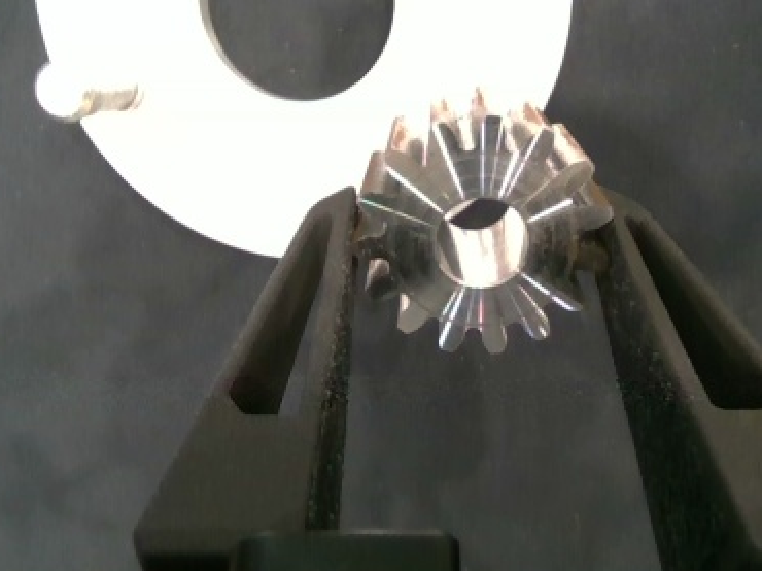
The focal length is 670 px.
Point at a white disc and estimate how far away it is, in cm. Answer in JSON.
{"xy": [229, 153], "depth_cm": 18.3}
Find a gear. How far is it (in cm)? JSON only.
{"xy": [480, 196], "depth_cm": 10.9}
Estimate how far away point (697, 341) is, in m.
0.09
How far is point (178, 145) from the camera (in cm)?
18.4
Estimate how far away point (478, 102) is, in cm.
11.2
